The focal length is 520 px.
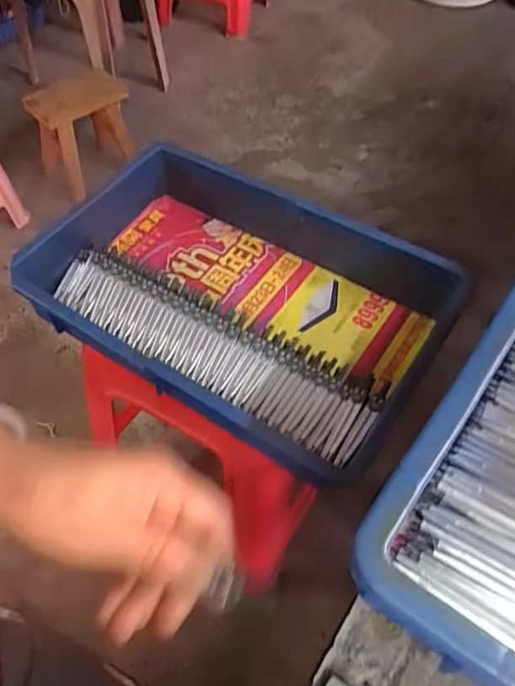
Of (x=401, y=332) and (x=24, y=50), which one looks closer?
(x=401, y=332)

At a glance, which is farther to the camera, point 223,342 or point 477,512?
point 223,342

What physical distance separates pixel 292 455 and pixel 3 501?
0.892 ft

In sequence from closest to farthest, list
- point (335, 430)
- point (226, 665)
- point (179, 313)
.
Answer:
point (335, 430) → point (179, 313) → point (226, 665)

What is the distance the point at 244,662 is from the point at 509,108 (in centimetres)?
166.6

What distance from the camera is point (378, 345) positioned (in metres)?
0.602

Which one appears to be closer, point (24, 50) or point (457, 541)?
point (457, 541)

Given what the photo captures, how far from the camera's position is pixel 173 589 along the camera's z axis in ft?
0.781

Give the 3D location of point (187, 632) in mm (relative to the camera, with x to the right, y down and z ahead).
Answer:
(-118, 486, 799)

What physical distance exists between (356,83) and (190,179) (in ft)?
4.150

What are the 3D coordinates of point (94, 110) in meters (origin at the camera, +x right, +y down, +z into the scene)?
(-0.413, -0.564, 1.321)

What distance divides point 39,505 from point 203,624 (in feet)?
2.302

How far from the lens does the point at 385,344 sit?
60.5 cm

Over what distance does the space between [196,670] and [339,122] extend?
60.64 inches

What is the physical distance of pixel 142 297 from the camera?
58.0 centimetres

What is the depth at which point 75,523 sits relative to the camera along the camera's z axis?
0.230 meters

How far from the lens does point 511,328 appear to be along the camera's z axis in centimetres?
30.7

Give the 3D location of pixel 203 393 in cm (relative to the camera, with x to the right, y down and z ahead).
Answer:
(-5.1, 5.0, 46.4)

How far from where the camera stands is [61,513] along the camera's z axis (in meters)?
0.229

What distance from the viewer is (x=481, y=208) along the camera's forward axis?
4.636 ft

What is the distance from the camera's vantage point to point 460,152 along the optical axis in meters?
1.556

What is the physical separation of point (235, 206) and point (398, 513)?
51.8 cm

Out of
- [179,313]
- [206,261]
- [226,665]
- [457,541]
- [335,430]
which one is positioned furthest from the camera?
[226,665]
